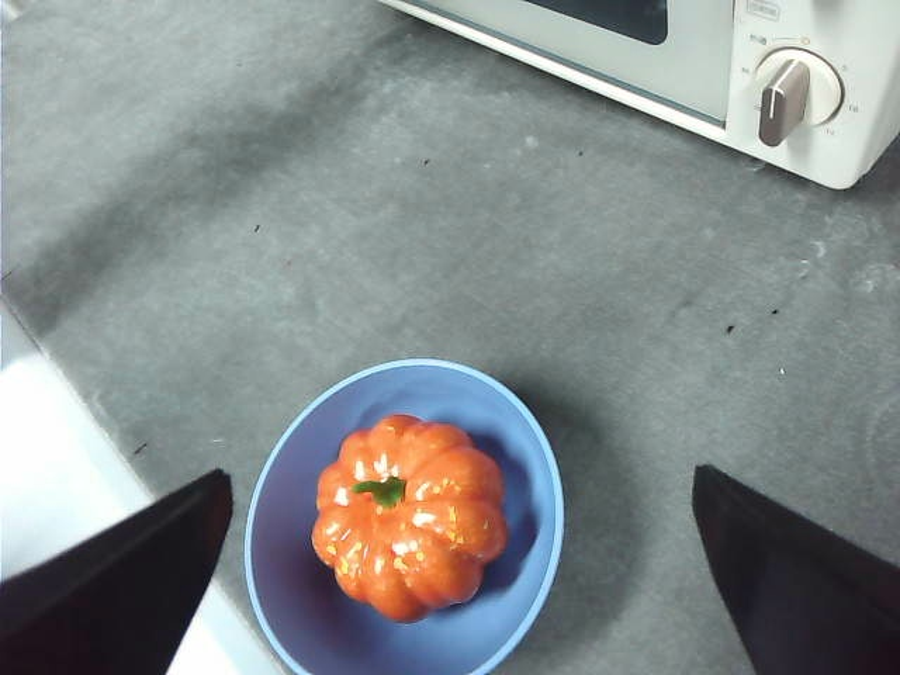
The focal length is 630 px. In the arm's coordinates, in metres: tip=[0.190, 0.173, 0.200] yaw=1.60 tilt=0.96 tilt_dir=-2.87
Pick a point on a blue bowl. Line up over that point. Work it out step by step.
Blue bowl: pixel (324, 633)
Going straight down, the gripper lands at: (597, 618)
Offset right in the picture ≈ -0.107 m
Offset up in the picture ≈ -0.007 m
Picture right, in the arm's axes = (cos(yaw), sin(yaw)) = (cos(1.60), sin(1.60)) = (-0.029, 1.000)
Picture up, in the arm's axes = (-sin(yaw), cos(yaw)) = (-1.000, -0.029)
Move = offset right * picture right + offset up * picture up = -0.107 * (-0.029, 1.000) + (-0.007) * (-1.000, -0.029) = (0.010, -0.107) m
Goal = tip + move = (0.190, 0.173) + (0.010, -0.107) = (0.200, 0.066) m
Distance to move = sqrt(0.010^2 + (-0.107)^2) = 0.107 m
Already lined up (within 0.02 m)? 0.107 >= 0.02, so no
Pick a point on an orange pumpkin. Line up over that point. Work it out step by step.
Orange pumpkin: pixel (411, 526)
Going straight down, the gripper lands at: (597, 618)
Offset right in the picture ≈ -0.060 m
Offset up in the picture ≈ 0.027 m
Picture right, in the arm's axes = (cos(yaw), sin(yaw)) = (cos(1.60), sin(1.60)) = (-0.029, 1.000)
Picture up, in the arm's axes = (-sin(yaw), cos(yaw)) = (-1.000, -0.029)
Move = offset right * picture right + offset up * picture up = -0.060 * (-0.029, 1.000) + 0.027 * (-1.000, -0.029) = (-0.025, -0.061) m
Goal = tip + move = (0.190, 0.173) + (-0.025, -0.061) = (0.165, 0.112) m
Distance to move = sqrt((-0.025)^2 + (-0.061)^2) = 0.066 m
Already lined up (within 0.02 m)? 0.066 >= 0.02, so no
